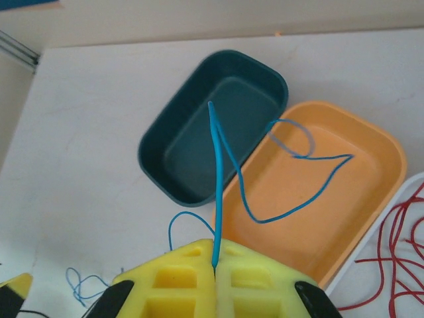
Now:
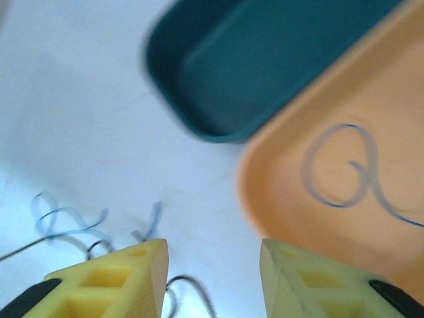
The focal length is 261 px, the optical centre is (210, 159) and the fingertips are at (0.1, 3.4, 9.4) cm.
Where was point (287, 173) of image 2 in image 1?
[243, 215]
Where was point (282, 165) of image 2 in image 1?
[239, 209]
